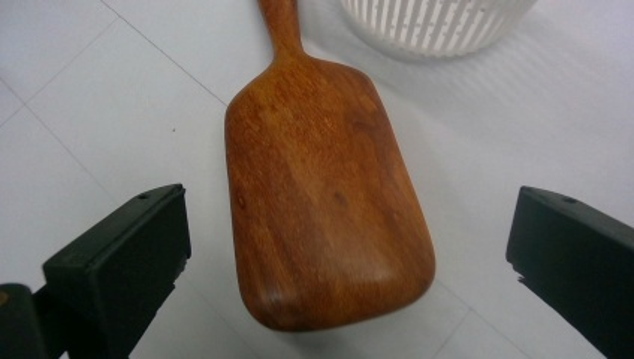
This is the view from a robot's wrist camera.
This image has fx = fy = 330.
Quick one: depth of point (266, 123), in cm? ~15.7cm
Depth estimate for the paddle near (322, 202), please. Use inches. ~5.4in
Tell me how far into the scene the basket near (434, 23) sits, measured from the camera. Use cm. ~17.0cm
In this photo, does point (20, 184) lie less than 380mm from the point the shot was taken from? yes
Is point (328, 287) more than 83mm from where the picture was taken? yes
